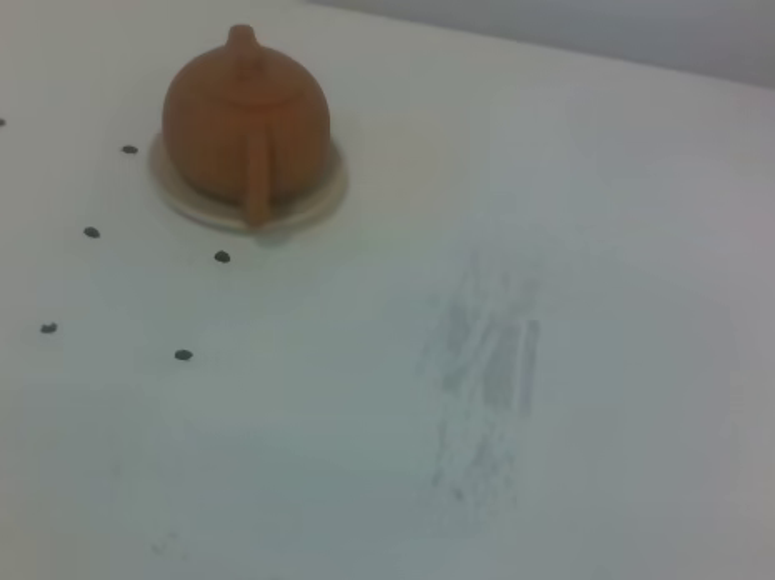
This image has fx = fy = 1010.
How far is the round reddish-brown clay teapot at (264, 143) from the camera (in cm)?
51.1
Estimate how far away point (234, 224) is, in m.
0.526
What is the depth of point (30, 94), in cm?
58.3
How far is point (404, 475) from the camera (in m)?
0.438
